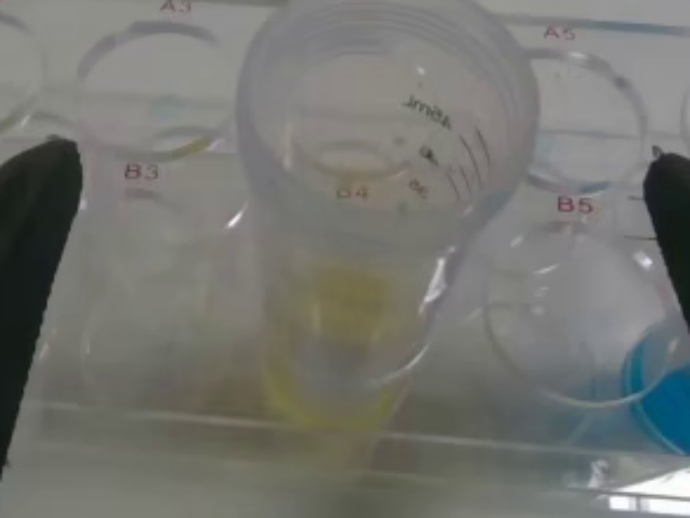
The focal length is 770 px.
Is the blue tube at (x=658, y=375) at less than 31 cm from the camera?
Yep.

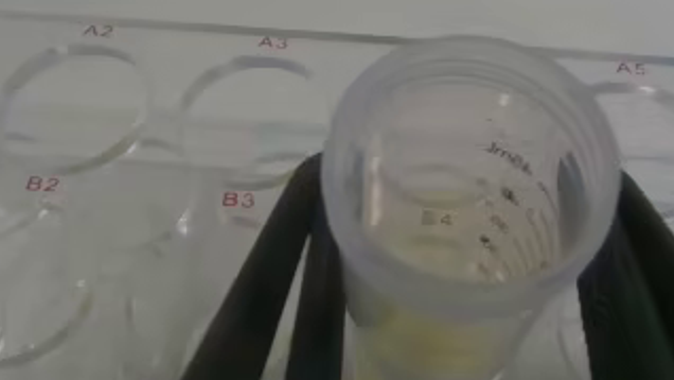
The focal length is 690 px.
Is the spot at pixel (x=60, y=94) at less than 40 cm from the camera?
Yep.

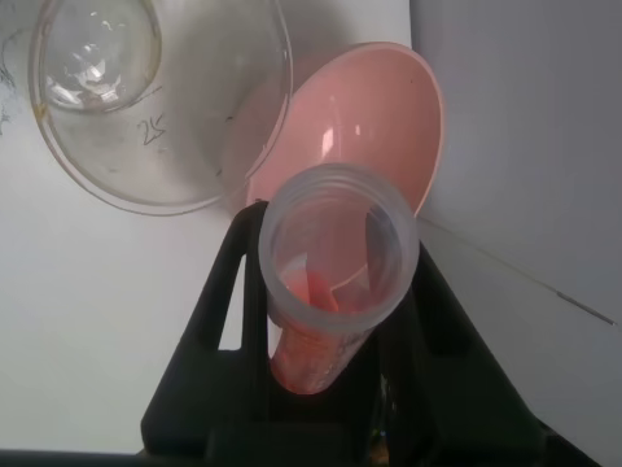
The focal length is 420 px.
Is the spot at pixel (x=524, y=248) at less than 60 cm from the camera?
Yep.

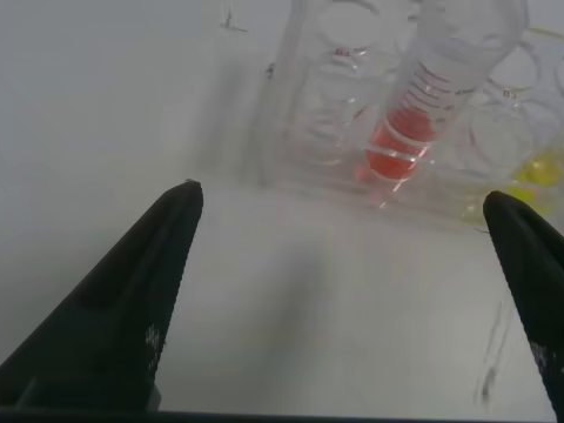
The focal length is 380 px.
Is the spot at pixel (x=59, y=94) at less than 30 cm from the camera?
Yep.

